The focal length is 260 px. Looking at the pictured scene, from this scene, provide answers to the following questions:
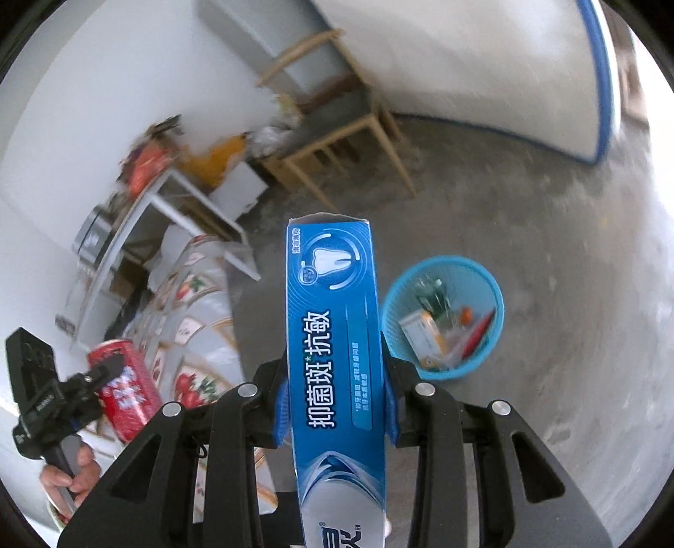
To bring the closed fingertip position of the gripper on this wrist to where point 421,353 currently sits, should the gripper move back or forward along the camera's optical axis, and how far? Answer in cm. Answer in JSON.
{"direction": "forward", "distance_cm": 37.0}

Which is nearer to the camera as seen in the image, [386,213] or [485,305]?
[485,305]

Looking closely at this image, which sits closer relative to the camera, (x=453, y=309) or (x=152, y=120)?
(x=453, y=309)

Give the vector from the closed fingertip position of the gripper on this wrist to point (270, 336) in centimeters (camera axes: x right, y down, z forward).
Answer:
(-26.2, 20.1, 89.9)

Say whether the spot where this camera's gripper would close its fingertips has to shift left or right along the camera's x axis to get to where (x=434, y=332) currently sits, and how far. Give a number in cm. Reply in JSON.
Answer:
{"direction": "right", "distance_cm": 20.2}

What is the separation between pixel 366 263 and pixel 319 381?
0.152 ft

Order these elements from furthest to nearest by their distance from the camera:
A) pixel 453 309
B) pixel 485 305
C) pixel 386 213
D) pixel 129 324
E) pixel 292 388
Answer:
1. pixel 129 324
2. pixel 386 213
3. pixel 453 309
4. pixel 485 305
5. pixel 292 388

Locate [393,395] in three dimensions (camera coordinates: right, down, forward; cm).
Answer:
(1.9, 3.8, 7.8)

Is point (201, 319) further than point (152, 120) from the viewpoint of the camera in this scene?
No

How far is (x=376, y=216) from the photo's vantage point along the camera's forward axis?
40.67 inches

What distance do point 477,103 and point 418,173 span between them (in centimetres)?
46.2

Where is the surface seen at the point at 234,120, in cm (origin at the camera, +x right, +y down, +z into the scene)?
(-85.0, -134.0, 179.8)

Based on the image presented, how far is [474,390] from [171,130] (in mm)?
2364

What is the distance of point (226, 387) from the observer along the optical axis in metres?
0.348

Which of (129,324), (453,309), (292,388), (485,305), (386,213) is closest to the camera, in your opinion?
(292,388)

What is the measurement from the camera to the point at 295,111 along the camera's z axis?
3.297 ft

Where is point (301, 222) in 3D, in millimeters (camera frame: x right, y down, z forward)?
(-13, -23, 103)

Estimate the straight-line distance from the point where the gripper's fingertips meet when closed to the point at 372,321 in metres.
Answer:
0.046

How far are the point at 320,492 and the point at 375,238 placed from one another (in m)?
0.942

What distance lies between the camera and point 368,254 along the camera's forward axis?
0.097 m

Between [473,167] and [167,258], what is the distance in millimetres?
1766

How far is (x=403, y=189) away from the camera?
102.5 centimetres

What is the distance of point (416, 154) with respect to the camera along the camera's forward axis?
1113 mm

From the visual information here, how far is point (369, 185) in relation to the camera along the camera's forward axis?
1.182m

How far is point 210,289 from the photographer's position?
0.550 meters

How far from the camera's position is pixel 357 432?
3.16 inches

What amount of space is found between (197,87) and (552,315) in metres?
2.562
